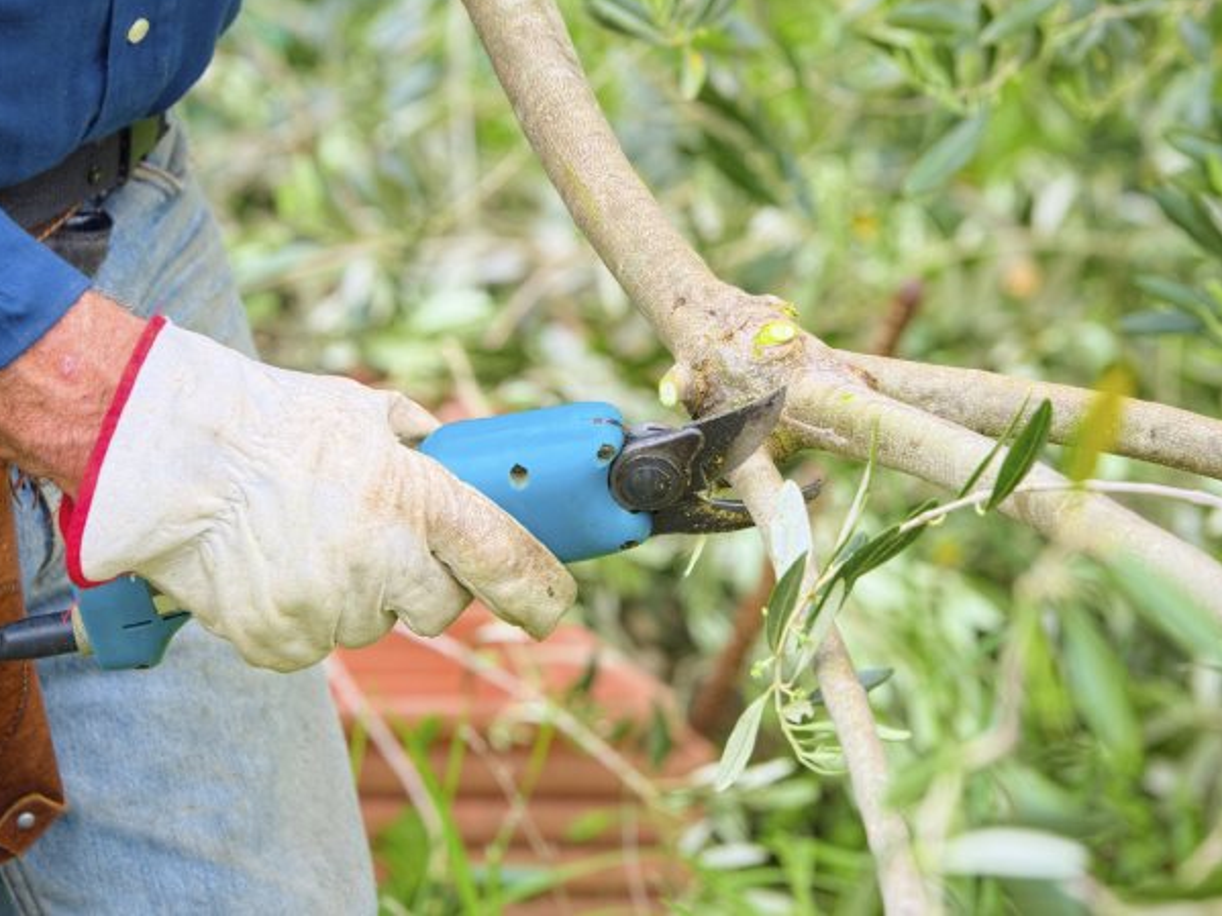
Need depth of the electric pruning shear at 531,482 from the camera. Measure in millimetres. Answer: 1094
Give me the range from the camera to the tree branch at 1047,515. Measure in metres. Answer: 0.995
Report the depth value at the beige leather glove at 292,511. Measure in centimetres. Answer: 104.6
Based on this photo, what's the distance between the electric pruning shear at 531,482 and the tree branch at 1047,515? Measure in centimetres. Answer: 22.0
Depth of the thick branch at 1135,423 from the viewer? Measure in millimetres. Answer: 1089
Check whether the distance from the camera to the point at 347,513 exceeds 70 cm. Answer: Yep
